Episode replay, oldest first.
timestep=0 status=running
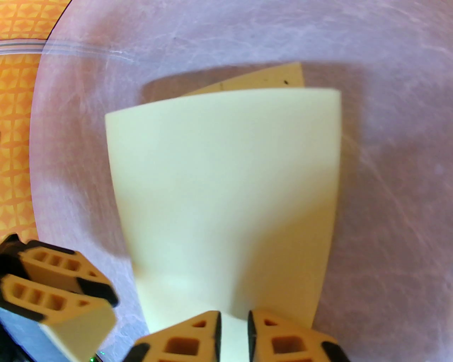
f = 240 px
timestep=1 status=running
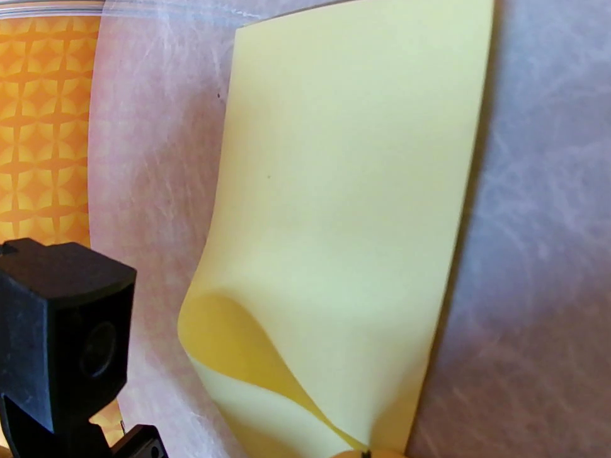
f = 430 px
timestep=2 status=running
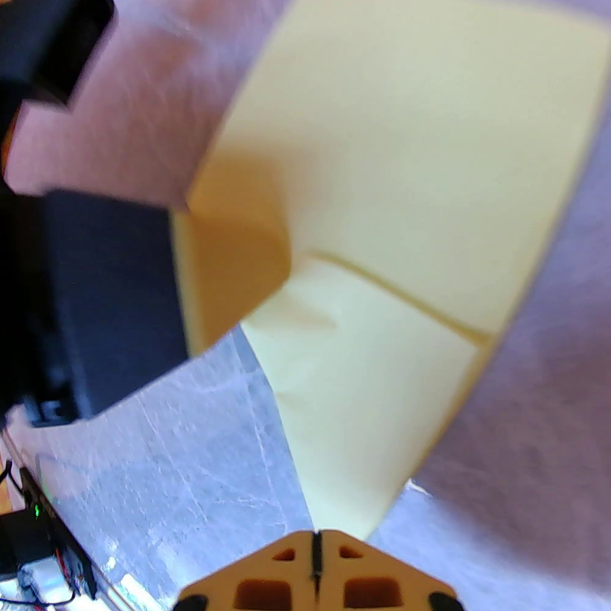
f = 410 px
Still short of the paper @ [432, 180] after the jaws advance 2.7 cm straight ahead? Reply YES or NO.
YES

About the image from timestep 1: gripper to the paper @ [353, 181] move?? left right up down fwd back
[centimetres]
That's 0 cm left, 6 cm up and 3 cm forward.

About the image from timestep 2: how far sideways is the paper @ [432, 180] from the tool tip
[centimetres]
Around 3 cm right.

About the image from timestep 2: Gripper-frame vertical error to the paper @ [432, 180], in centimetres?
You need 7 cm up.

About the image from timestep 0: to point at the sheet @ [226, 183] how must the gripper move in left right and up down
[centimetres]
Needs 0 cm left and 5 cm up to point at the sheet @ [226, 183].

